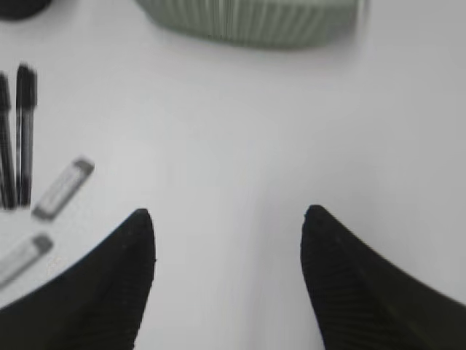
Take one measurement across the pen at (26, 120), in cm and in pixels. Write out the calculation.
True size ≈ 12.2 cm
Edge pixels: (26, 65), (26, 205)
Size in pixels = 205 - 65 = 140 px
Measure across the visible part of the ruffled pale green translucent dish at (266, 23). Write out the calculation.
True size ≈ 18.8 cm
Edge pixels: (160, 24), (355, 24)
Size in pixels = 355 - 160 = 195 px
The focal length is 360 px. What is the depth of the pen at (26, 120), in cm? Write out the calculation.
Distance = focal length · true size / size in pixels = 360 · 12.2 / 140 = 31.4 cm
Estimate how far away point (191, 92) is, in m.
0.329
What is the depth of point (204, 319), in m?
0.291
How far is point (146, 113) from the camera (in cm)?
32.2
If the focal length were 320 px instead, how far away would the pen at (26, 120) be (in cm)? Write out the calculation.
Distance = focal length · true size / size in pixels = 320 · 12.2 / 140 = 27.9 cm
